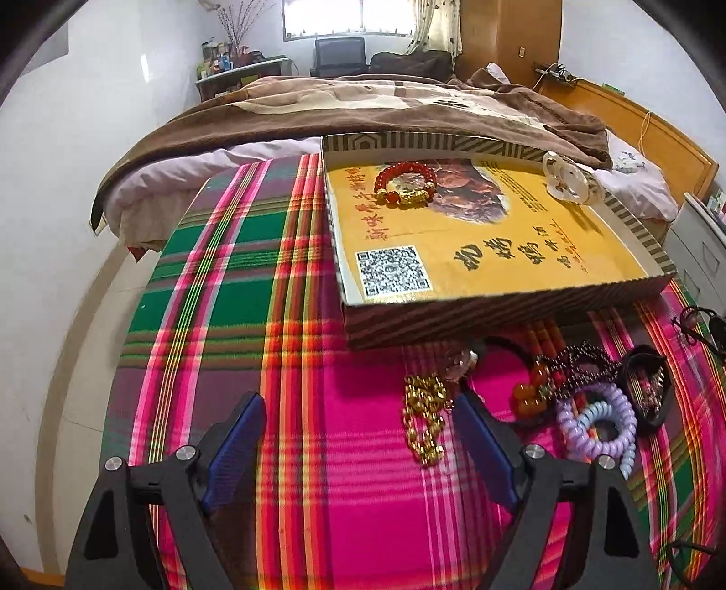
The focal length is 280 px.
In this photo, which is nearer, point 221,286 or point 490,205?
point 221,286

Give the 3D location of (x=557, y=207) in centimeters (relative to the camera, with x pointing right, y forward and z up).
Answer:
(20.4, 23.4, 9.7)

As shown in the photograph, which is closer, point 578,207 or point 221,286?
point 221,286

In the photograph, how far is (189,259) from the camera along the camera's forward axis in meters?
0.18

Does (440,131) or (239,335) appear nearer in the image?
(239,335)

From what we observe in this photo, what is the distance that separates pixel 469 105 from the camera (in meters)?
0.86

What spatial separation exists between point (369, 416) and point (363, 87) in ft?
3.53

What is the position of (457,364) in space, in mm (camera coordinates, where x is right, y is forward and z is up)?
(44, 122, -32)

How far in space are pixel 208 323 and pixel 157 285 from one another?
7.0cm

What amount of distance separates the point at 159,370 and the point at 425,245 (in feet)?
0.60

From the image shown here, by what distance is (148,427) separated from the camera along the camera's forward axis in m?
0.10

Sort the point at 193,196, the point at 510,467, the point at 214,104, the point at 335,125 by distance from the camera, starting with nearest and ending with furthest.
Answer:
the point at 510,467 → the point at 193,196 → the point at 335,125 → the point at 214,104

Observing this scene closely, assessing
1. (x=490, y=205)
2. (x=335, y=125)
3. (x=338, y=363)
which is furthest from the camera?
(x=335, y=125)

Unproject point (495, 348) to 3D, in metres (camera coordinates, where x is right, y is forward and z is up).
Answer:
(0.069, 0.133, -0.027)

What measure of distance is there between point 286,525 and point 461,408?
85mm

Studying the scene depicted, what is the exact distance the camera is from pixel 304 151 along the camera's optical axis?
1.499 ft

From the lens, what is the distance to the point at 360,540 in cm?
7.6

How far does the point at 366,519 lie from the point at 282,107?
0.86 m

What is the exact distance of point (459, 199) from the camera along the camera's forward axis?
22.4 cm

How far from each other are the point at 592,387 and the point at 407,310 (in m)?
0.11

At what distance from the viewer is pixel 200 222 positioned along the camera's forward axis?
0.22 m

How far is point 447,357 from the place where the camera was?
0.13 meters

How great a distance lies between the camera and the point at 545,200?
9.52 inches
